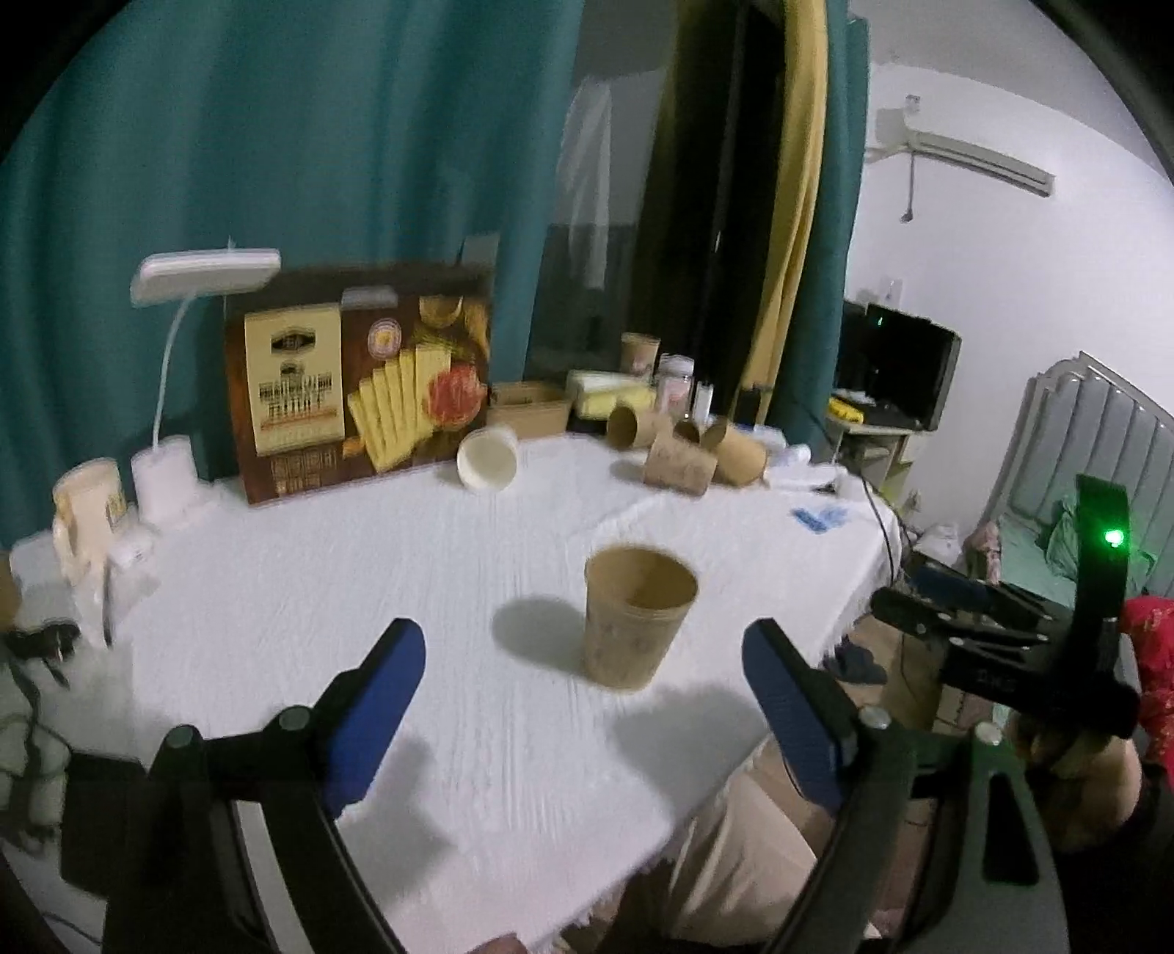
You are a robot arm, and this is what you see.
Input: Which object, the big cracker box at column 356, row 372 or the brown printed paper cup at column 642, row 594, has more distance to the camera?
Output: big cracker box
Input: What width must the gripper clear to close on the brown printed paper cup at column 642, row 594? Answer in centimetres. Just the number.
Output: 5.9
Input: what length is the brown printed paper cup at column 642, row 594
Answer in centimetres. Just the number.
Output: 9.9
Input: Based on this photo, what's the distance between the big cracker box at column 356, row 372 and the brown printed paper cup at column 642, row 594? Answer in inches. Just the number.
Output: 15.2
